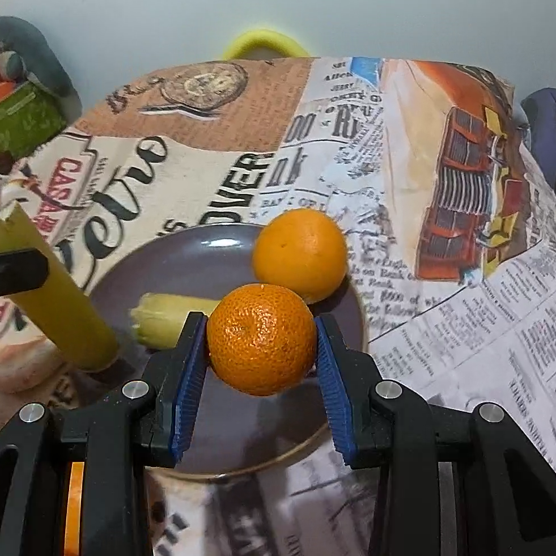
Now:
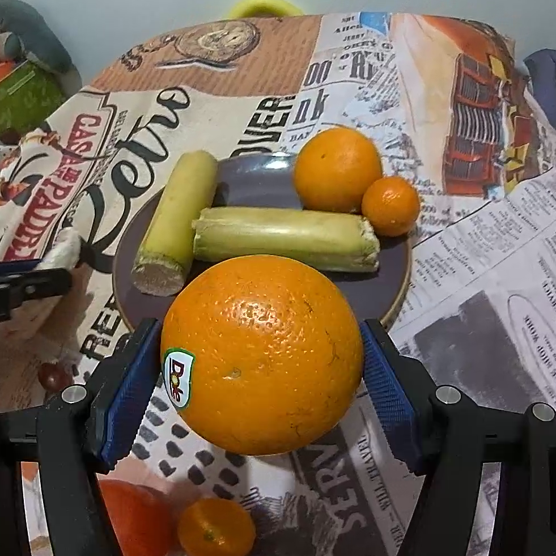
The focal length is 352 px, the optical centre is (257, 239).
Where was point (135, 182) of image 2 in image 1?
[105, 241]
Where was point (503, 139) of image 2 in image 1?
[490, 207]
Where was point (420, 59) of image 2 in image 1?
[409, 114]
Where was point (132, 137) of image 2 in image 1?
[108, 190]
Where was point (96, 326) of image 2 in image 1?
[56, 392]
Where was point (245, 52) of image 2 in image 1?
[230, 100]
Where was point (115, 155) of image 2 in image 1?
[89, 209]
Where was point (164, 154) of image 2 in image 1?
[136, 211]
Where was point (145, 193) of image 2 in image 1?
[113, 255]
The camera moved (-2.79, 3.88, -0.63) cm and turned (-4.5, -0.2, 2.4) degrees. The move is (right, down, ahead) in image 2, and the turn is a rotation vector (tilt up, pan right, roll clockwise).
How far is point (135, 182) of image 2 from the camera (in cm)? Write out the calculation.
In image 1: (105, 241)
Lens distortion: too large to triangulate
Depth by eye: about 32.6 cm
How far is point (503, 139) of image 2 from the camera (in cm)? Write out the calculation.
In image 1: (490, 207)
Lens distortion: too large to triangulate
Depth by eye: about 26.9 cm
